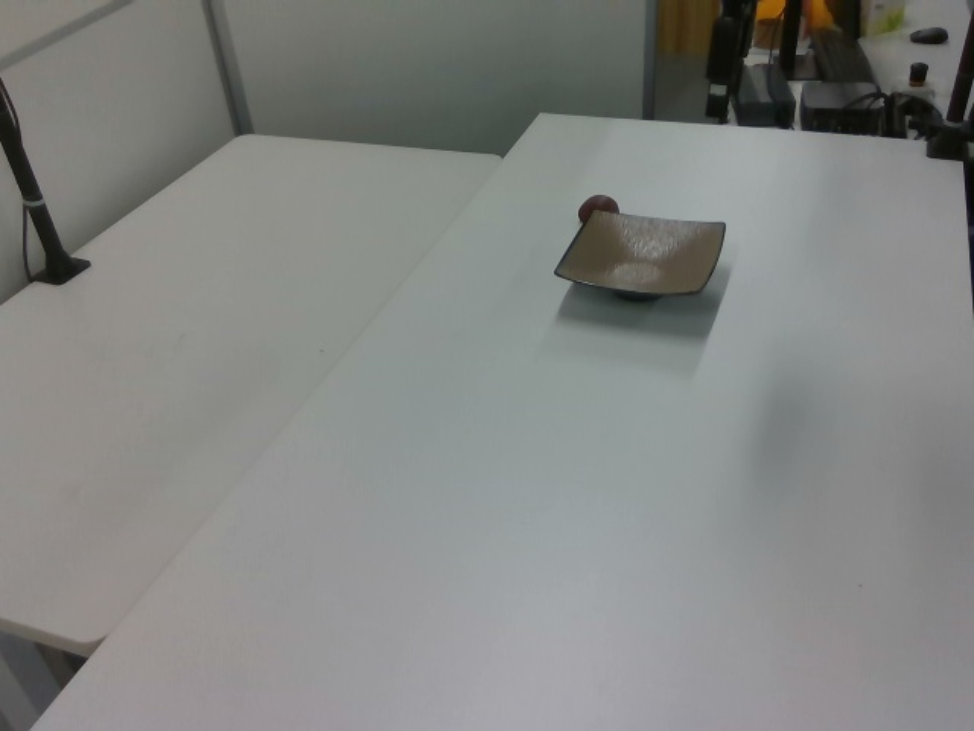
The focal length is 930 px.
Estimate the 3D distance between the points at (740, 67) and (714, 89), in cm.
10.1
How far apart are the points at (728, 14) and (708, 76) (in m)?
0.066
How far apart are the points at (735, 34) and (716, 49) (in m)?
0.024
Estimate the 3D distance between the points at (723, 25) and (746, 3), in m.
0.038
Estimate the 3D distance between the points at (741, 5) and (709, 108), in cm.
10.5
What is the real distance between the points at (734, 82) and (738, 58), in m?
0.100
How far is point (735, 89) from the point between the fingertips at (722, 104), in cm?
4.5
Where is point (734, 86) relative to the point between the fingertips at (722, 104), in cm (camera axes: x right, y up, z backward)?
2.1, 2.9, -2.7
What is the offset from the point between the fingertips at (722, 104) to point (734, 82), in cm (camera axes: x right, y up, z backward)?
2.0, 3.2, -2.6
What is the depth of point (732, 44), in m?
0.931
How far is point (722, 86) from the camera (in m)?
0.968
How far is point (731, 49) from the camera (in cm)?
93.4
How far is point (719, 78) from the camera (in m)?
0.950
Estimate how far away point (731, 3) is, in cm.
94.2
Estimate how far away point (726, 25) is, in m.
0.927
